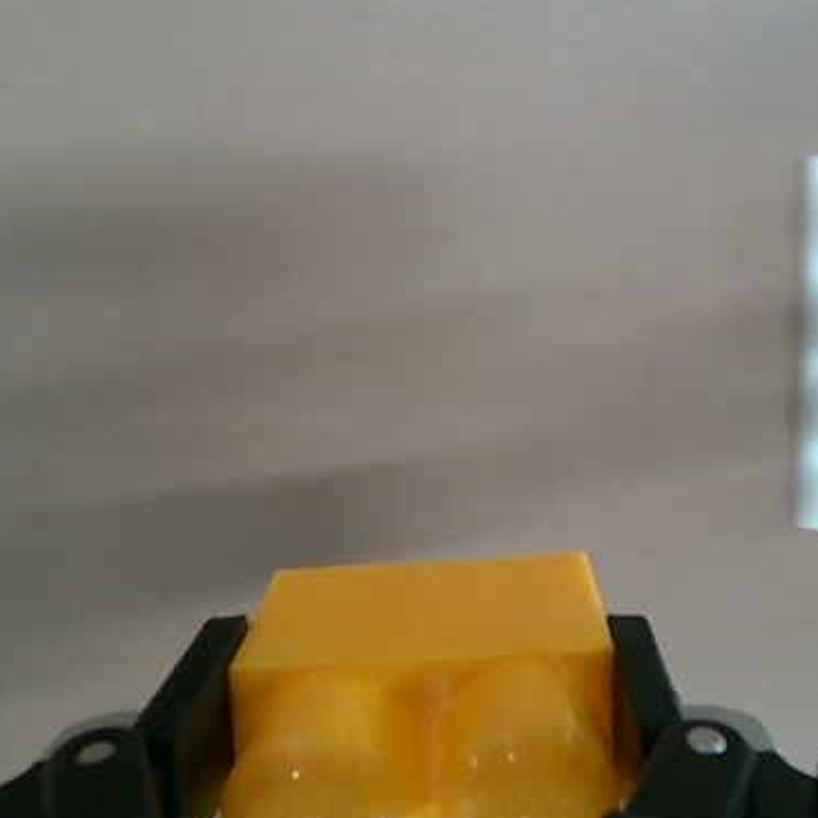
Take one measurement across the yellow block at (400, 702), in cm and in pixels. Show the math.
True size ≈ 6.0 cm
Edges: (232, 702), (611, 702)
Apparent size = 611 - 232 = 379 px
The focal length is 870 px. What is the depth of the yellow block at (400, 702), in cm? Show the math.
Distance = focal length · true size / apparent size = 870 · 6.0 / 379 = 13.8 cm
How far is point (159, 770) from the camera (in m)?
0.12
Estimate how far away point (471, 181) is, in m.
0.25
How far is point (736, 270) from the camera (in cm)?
27.0
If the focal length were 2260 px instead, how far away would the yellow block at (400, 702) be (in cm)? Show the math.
Distance = focal length · true size / apparent size = 2260 · 6.0 / 379 = 35.8 cm
